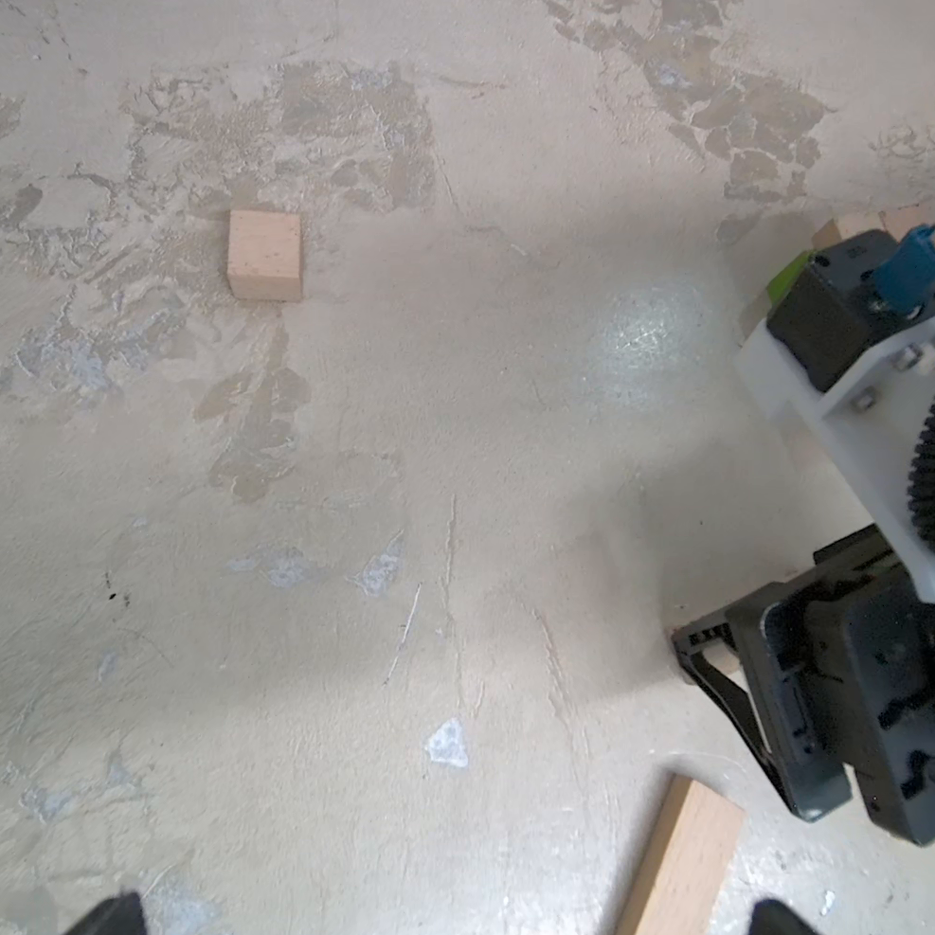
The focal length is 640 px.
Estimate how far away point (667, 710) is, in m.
0.269
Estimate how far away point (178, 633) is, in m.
0.249
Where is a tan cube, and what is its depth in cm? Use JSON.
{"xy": [263, 234], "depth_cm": 27.0}
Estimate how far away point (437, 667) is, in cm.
26.0
